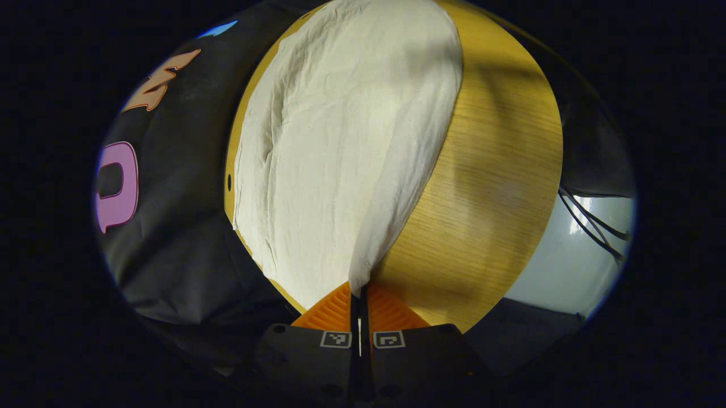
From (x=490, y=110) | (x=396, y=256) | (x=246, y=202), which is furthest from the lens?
(x=246, y=202)

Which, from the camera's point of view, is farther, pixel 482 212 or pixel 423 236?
pixel 423 236

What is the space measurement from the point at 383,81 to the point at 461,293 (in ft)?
0.607

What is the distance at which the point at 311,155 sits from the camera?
167 mm

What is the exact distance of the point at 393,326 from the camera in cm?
7.6

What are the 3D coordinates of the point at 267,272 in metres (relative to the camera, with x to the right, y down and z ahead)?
(-0.182, 0.140, 0.293)

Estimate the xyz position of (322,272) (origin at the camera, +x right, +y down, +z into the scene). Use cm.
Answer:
(-4.3, 7.9, 18.1)

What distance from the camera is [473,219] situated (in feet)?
0.294

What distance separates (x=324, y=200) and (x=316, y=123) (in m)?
0.089

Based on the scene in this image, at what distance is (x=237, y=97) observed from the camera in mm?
384

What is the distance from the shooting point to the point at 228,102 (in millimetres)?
367

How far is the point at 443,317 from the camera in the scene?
10.3cm

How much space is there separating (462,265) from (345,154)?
0.413 feet

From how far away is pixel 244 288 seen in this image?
491 millimetres

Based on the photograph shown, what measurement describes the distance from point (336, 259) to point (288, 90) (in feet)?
0.832

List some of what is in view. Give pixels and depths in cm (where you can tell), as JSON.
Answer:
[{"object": "pale floor", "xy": [567, 261]}, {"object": "wooden table", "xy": [493, 170], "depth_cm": 7.8}]

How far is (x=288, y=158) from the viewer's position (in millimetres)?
193

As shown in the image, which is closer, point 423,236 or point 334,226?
point 423,236
